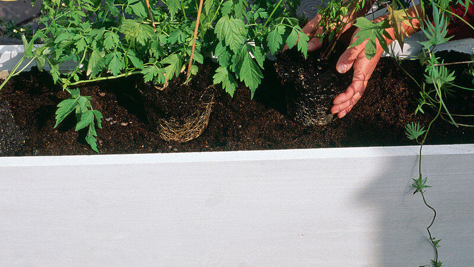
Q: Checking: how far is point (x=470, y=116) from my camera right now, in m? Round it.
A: 1.80
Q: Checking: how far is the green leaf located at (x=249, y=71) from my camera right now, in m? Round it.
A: 1.63
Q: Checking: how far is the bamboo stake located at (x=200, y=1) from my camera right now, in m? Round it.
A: 1.58
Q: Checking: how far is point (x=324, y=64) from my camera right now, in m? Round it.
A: 1.76
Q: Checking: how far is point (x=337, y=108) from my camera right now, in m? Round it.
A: 1.74
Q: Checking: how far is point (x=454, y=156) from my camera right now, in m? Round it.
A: 1.60
